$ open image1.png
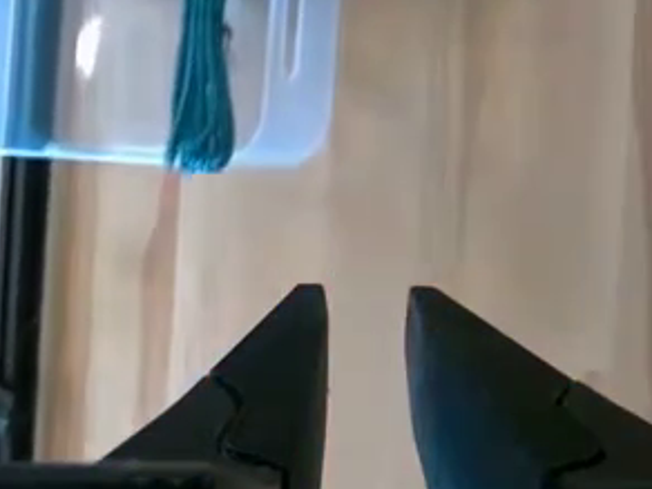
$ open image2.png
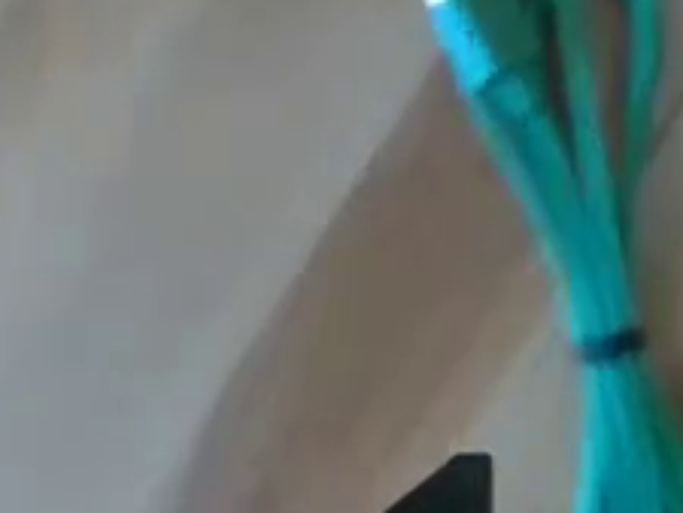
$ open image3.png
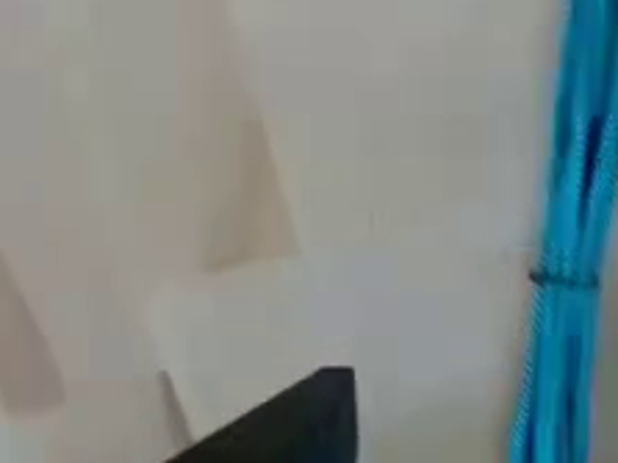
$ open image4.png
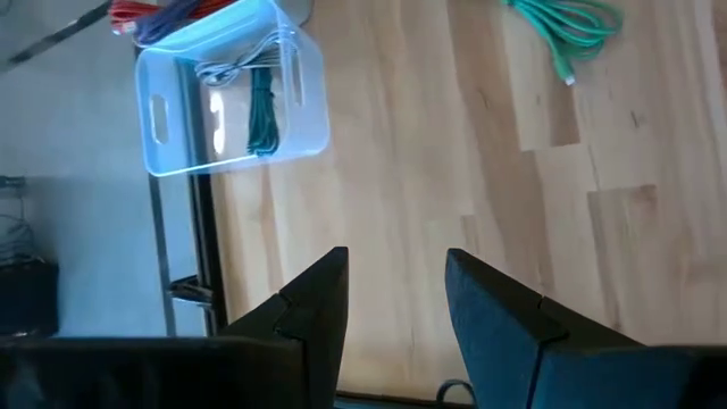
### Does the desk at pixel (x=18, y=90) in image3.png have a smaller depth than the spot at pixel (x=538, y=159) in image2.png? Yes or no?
No

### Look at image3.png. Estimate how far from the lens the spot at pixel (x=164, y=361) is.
25.7 cm

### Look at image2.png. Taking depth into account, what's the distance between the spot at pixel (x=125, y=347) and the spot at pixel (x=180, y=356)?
1.0 cm

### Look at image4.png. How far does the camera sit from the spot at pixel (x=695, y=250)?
26.1 cm

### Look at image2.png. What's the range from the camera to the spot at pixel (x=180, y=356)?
19.6 cm

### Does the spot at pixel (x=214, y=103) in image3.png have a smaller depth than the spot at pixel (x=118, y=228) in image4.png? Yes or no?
Yes

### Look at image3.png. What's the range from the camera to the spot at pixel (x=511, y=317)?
25.1 cm

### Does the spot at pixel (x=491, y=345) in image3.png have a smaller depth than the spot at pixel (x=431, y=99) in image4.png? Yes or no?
Yes

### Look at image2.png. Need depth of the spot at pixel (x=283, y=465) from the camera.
19.2 cm

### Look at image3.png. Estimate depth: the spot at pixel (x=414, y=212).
24.7 cm

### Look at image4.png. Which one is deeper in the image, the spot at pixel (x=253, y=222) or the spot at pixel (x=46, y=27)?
The spot at pixel (x=46, y=27)

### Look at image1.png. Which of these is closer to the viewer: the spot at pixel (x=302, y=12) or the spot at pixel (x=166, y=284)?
The spot at pixel (x=302, y=12)

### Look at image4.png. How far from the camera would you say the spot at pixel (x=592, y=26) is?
27.8 cm

